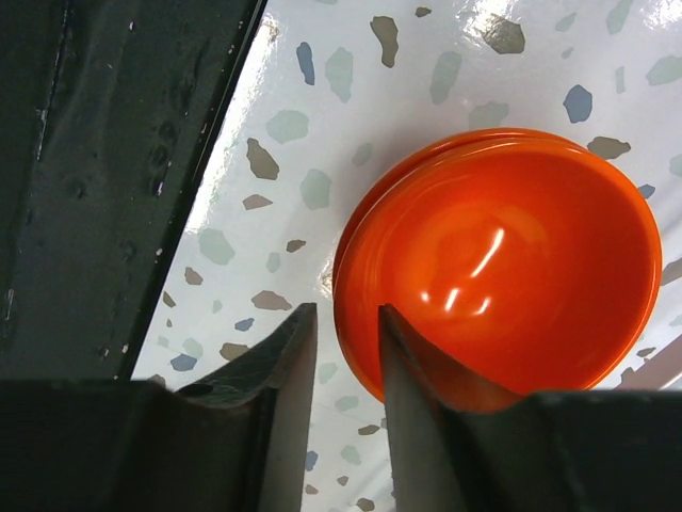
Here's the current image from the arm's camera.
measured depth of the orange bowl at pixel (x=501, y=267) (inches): 6.7
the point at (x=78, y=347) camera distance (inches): 9.1
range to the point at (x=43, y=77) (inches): 6.6
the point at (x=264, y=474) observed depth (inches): 2.4
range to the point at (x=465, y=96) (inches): 7.0
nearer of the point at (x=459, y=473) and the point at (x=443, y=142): point at (x=459, y=473)
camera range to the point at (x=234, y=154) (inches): 7.4
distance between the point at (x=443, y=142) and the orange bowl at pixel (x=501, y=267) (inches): 2.4
